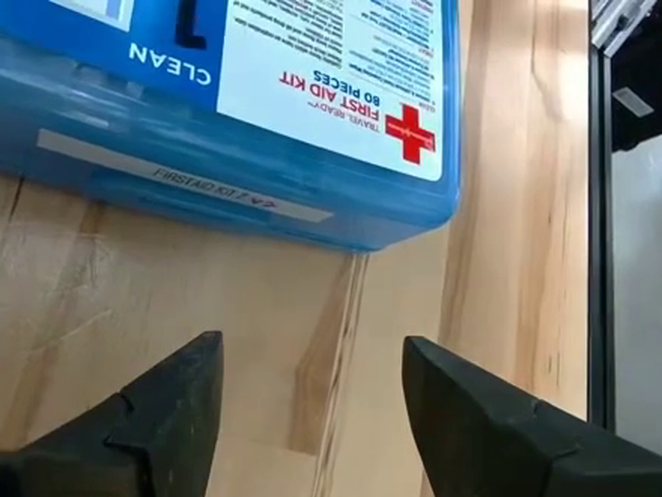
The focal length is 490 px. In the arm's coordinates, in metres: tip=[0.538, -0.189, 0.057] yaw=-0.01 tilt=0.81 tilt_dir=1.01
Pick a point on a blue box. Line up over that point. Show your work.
Blue box: pixel (239, 115)
Where the gripper would land: (241, 378)
Gap right in the picture ≈ -0.024 m
Gap up in the picture ≈ 0.054 m
Picture right, in the arm's axes = (cos(yaw), sin(yaw)) = (cos(-0.01), sin(-0.01)) = (1.000, -0.010)
Picture up, in the arm's axes = (-sin(yaw), cos(yaw)) = (0.010, 1.000)
Move = gap right · picture right + gap up · picture up = -0.024 · (1.000, -0.010) + 0.054 · (0.010, 1.000) = (-0.023, 0.054) m
Goal = tip + move = (0.538, -0.189) + (-0.023, 0.054) = (0.515, -0.135) m
Length of the move = √((-0.023)² + 0.054²) = 0.059 m
Already lined up (within 0.02 m)? 0.059 ≥ 0.02, so no
